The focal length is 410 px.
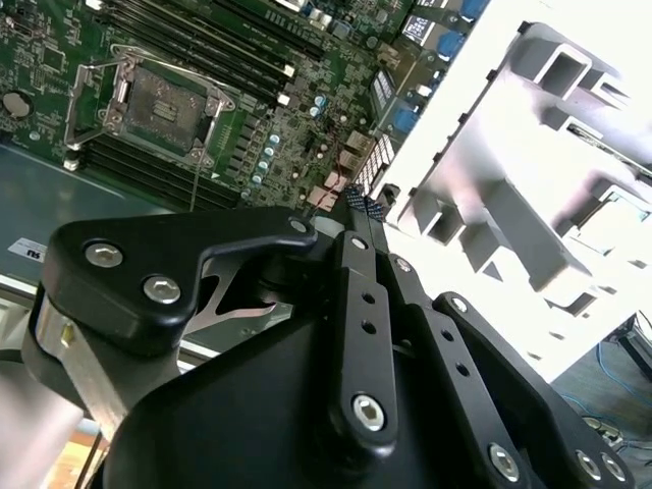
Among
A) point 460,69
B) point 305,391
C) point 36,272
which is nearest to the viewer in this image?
point 305,391

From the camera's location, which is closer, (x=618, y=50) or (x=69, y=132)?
(x=69, y=132)

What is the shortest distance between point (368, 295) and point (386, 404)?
0.106 ft

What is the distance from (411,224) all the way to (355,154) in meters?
0.108

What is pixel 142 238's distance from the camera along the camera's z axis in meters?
0.082

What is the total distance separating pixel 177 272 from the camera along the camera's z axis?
7.8 centimetres

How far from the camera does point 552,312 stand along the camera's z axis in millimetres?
462

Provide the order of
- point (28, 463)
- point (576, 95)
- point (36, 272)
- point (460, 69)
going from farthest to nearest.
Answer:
1. point (28, 463)
2. point (576, 95)
3. point (36, 272)
4. point (460, 69)

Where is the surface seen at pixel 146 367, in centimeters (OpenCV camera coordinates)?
(-3.1, 2.2, 7.0)

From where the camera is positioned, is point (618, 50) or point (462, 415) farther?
point (618, 50)

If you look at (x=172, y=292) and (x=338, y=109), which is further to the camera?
(x=338, y=109)

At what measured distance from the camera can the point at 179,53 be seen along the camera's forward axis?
1.022ft

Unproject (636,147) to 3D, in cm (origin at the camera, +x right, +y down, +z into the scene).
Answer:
(27.4, -8.4, 35.1)

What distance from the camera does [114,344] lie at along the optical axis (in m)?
0.070

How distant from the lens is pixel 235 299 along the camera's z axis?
0.107 metres

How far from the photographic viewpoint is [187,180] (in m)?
0.367

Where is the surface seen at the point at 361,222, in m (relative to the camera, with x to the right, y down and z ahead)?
(0.013, -0.007, 0.143)

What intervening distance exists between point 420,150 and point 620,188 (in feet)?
0.907

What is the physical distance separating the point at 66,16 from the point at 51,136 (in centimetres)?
10.2

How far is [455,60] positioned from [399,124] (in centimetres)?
5.0

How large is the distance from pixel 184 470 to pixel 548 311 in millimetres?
498

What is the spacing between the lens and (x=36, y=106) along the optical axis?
33.8 cm

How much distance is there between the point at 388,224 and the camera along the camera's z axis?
0.410m
